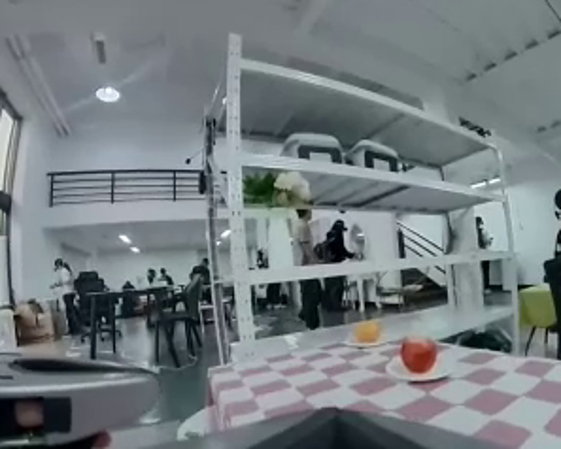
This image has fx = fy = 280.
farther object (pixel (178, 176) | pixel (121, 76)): Pixel (178, 176)
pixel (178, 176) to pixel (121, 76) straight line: 2.49 metres
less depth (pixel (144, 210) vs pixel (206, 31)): Pixel (206, 31)
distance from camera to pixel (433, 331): 1.28 metres
